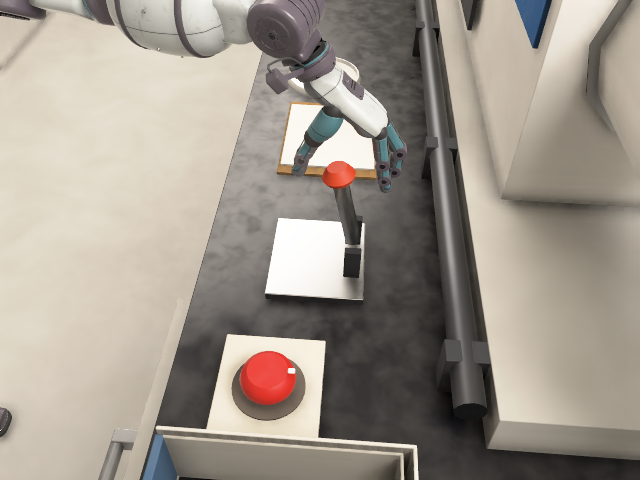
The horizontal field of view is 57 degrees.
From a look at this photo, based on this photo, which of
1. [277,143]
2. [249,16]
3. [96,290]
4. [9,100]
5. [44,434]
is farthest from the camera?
[9,100]

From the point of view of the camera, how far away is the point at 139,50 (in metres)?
3.28

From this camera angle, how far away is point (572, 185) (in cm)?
100.0

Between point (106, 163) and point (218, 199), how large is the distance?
0.56 meters

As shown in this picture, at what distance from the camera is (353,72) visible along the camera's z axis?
4.827 feet

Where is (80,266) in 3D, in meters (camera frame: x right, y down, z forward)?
(-0.866, 0.096, 2.153)

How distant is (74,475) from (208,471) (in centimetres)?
108.5

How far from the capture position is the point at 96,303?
6.677ft

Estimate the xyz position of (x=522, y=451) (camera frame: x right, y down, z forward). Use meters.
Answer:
(0.271, 0.283, 0.796)

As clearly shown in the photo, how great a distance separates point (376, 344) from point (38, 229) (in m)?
1.81

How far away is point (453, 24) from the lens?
1.50 metres

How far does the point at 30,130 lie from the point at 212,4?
7.613ft

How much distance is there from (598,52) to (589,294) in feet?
1.14

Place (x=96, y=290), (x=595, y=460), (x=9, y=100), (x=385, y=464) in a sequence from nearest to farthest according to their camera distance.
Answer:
(x=385, y=464) < (x=595, y=460) < (x=96, y=290) < (x=9, y=100)

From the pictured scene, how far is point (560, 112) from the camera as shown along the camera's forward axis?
90.3 cm

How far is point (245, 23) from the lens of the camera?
759 millimetres

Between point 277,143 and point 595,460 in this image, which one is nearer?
point 595,460

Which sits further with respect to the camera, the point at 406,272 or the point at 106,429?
the point at 106,429

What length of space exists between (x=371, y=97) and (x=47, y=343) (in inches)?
60.33

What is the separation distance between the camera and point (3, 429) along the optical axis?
5.547 ft

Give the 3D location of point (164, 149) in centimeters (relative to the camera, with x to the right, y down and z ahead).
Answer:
(-69.2, -40.3, 265.0)

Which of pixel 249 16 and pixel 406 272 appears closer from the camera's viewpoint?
pixel 249 16

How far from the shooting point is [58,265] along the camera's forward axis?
7.069ft
